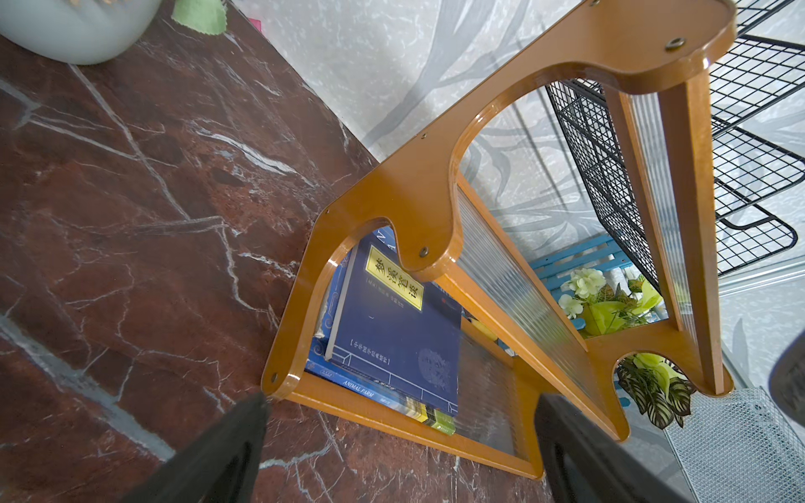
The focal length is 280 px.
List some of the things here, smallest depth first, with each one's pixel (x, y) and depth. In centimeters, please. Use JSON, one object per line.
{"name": "orange wooden shelf rack", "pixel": [651, 59], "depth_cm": 12.7}
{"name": "dark blue book", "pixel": [390, 328], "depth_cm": 27.9}
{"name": "artificial flower bouquet", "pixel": [604, 309], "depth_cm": 54.8}
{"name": "blue wooden planter", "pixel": [602, 253], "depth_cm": 60.6}

